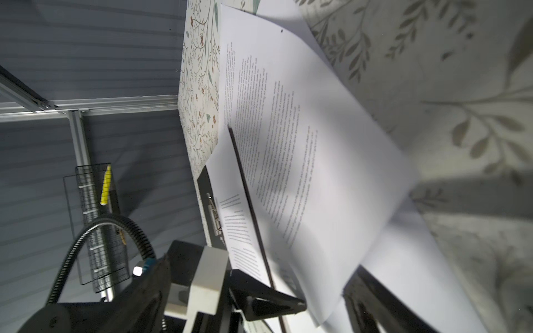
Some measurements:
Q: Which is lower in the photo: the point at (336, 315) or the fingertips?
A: The point at (336, 315)
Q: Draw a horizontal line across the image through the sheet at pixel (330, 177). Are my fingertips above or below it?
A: Below
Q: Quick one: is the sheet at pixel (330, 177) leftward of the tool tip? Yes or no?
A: No
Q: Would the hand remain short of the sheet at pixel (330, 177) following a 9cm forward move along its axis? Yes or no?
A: No
